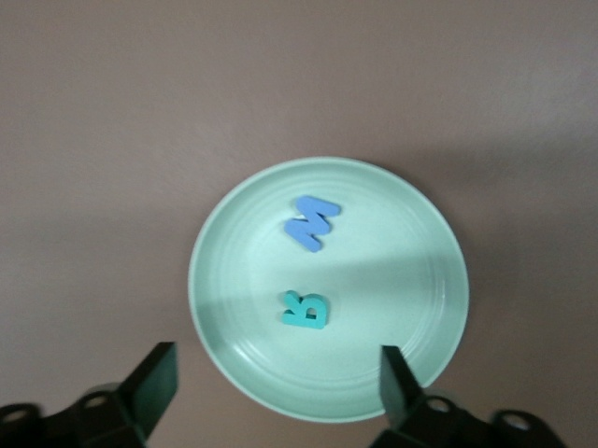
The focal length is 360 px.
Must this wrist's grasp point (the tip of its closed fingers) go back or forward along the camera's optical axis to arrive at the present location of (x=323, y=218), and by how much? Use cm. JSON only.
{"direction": "forward", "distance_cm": 10.5}

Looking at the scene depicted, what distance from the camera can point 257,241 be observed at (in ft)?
0.911

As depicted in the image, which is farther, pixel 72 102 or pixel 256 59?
pixel 72 102

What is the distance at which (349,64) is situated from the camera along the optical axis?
0.254 meters

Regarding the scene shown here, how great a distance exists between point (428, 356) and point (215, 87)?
253 millimetres

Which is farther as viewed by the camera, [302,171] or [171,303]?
[171,303]

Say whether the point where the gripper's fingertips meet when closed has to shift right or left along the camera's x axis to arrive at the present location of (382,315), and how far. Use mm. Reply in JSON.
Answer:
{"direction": "right", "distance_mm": 72}

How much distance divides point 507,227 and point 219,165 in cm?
21.8

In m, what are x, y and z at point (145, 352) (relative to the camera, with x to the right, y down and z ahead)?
(-0.137, 0.109, 0.316)

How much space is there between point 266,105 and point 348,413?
0.241m

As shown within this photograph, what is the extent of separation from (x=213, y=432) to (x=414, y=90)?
1.080 ft

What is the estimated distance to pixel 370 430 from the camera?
0.994 ft

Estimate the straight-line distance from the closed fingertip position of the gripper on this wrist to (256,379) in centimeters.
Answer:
13.9

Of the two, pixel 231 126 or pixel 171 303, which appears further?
pixel 171 303

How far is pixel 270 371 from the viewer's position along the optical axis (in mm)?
291

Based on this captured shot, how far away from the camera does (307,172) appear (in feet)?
0.832

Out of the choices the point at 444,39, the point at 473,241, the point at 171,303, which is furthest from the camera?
the point at 171,303

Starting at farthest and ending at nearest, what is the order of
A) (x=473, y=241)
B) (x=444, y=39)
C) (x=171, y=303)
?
(x=171, y=303), (x=473, y=241), (x=444, y=39)

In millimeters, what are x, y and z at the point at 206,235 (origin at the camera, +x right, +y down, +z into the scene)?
(-69, 6, 264)

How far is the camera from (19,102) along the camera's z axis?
0.948 feet

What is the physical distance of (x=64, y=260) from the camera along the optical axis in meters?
0.309

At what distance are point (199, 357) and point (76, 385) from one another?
0.127 meters

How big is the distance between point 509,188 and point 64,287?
0.369m

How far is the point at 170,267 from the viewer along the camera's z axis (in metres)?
0.298

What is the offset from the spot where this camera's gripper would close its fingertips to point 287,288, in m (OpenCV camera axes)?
(-0.001, -0.015, 0.118)

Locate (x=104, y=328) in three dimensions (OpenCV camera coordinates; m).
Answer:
(-0.174, 0.088, 0.316)

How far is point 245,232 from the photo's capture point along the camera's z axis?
27.5cm
